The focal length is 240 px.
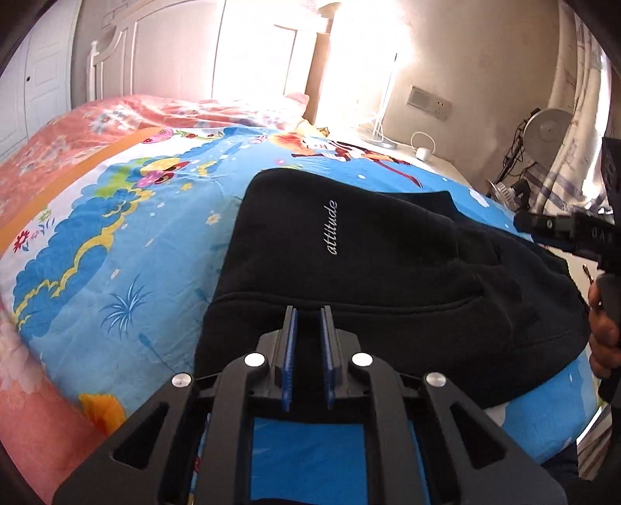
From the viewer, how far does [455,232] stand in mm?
222

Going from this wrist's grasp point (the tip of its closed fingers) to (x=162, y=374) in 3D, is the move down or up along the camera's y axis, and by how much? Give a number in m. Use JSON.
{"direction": "down", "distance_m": 0.046}

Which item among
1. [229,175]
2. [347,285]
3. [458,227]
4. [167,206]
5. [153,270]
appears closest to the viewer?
[347,285]

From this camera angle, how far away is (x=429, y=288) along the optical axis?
0.565ft

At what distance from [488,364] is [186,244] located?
27.4 centimetres

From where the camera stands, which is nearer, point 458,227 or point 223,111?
point 458,227

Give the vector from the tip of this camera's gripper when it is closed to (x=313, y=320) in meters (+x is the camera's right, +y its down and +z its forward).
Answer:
(0.003, 0.002, 0.003)

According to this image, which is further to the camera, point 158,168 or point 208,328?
point 158,168

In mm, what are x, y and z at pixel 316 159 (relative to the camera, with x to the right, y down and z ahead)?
(14, -178, 417)

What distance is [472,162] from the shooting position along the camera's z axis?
79.7cm

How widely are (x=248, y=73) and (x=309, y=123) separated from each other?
341mm

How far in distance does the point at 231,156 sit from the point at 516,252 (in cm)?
50.7

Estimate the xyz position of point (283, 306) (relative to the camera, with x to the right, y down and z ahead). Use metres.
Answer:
(-0.014, 0.028, 0.132)

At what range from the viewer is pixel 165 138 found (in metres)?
0.448

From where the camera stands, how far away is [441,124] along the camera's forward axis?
739mm

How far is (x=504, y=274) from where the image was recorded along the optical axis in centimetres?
18.8

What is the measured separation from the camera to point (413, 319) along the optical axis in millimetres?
147

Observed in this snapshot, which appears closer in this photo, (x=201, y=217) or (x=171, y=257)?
(x=171, y=257)

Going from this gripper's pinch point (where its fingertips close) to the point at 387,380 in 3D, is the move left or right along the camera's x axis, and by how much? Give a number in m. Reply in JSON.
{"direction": "right", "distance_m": 0.025}

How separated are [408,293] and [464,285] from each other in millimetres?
62

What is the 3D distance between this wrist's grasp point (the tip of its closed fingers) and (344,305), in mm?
27

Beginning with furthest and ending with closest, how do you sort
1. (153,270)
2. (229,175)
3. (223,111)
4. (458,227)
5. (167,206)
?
(223,111), (229,175), (167,206), (458,227), (153,270)

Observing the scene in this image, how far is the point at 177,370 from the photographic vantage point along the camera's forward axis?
132 mm

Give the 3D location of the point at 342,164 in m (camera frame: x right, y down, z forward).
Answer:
(0.060, -0.165, 0.413)

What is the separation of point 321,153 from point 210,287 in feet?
1.177

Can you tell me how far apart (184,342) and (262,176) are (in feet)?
0.554

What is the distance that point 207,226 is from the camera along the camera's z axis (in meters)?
0.238
